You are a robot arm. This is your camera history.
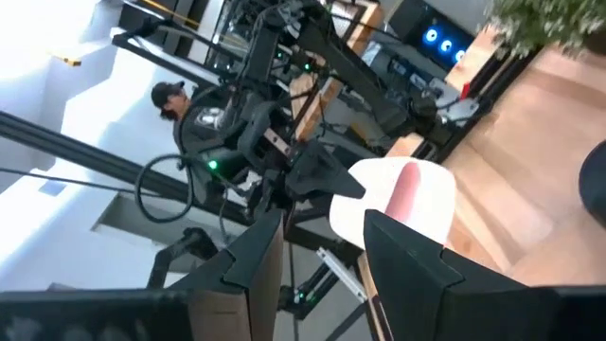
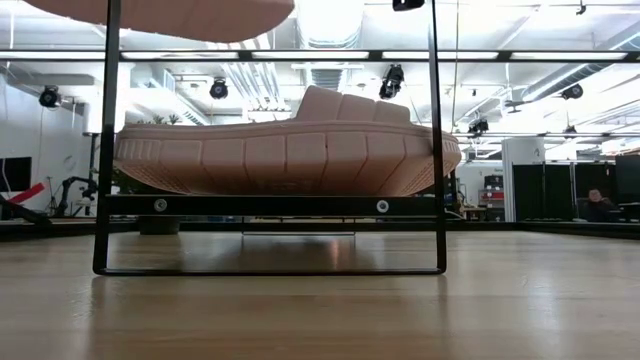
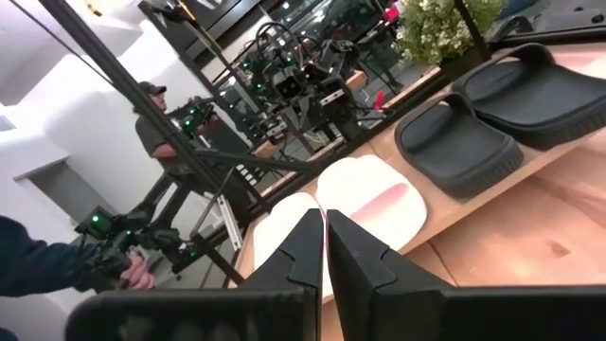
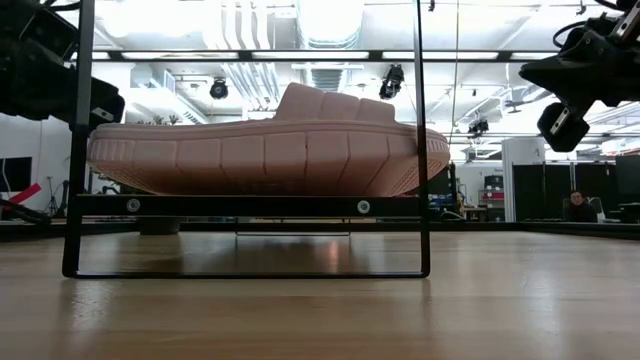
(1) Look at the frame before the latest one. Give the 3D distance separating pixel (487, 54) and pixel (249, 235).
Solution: 0.61 m.
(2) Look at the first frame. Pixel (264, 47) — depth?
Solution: 0.48 m.
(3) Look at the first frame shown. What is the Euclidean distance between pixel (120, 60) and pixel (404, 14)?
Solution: 3.46 m.
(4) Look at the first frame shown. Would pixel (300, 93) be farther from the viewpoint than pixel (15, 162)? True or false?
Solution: False.
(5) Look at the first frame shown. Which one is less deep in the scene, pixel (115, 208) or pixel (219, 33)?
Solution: Pixel (115, 208).
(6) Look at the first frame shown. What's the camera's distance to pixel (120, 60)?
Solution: 3.79 m.
